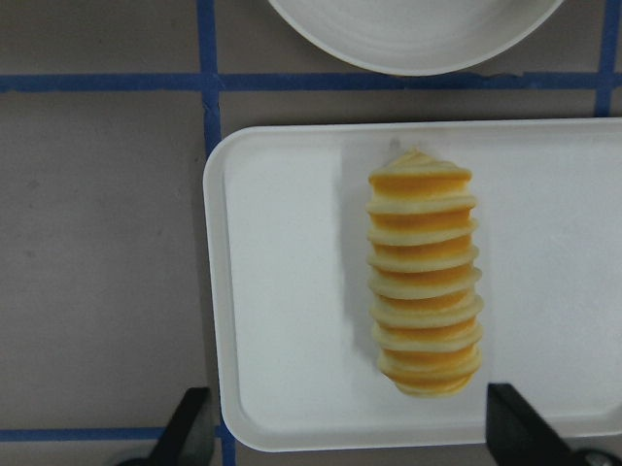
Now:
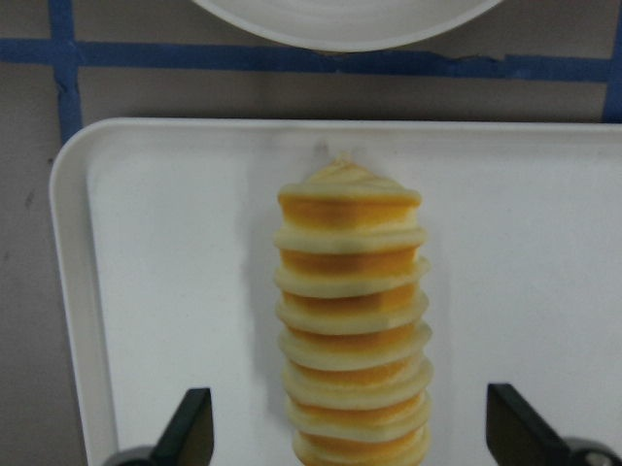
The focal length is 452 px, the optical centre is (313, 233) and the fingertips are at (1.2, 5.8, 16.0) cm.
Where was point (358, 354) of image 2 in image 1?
[433, 286]
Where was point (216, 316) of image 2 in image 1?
[316, 272]
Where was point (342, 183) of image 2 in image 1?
[418, 165]
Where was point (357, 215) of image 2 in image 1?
[431, 186]
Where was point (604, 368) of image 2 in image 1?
[607, 301]
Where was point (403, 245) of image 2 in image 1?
[463, 206]
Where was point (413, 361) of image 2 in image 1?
[471, 292]
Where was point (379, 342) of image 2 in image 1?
[447, 276]
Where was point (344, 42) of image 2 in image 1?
[412, 69]
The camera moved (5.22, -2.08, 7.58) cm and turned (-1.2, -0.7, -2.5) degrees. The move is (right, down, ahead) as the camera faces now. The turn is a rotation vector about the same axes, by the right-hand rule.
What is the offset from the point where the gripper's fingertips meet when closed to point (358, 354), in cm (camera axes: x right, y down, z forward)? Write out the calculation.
Match in image 1: (433, 286)
Lens distortion: small
With the camera's turn undone = (433, 286) rotated by (1.2, 0.7, 2.5) degrees = (436, 282)
Shift in x = 436 - 358 = 78 px
Pixels from centre = 436 - 313 = 123 px
Depth = (focal length × move right - pixels from centre × move ahead) / shift = (452 × 5.22 - 123 × 7.58) / 78 = (2359.44 - 932.34) / 78 = 1427.1 / 78 = 18.3 cm
Right of the camera = (x - centre x) × depth / focal length = (358 - 313) × 18.3 / 452 = 1.8 cm
Down from the camera = (y - centre y) × depth / focal length = (354 - 233) × 18.3 / 452 = 4.9 cm
Offset = (right, down, depth) - fingertips = (1.8, 4.9, 18.3) - (1.2, 5.8, 16.0) = (0.6, -0.9, 2.3) cm
Between the fingers? no
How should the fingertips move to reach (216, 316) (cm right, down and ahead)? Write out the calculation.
Match in image 1: (316, 272)
Lens distortion: small
With the camera's turn undone = (316, 272) rotated by (1.2, 0.7, 2.5) degrees = (320, 263)
Shift in x = 320 - 216 = 104 px
Pixels from centre = 320 - 313 = 7 px
Depth = (focal length × move right - pixels from centre × move ahead) / shift = (452 × 5.22 - 7 × 7.58) / 104 = (2359.44 - 53.06) / 104 = 2306.38 / 104 = 22.2 cm
Right of the camera = (x - centre x) × depth / focal length = (216 - 313) × 22.2 / 452 = -4.8 cm
Down from the camera = (y - centre y) × depth / focal length = (316 - 233) × 22.2 / 452 = 4.1 cm
Offset = (right, down, depth) - fingertips = (-4.8, 4.1, 22.2) - (1.2, 5.8, 16.0) = (-6.0, -1.7, 6.2) cm
Between the fingers? no
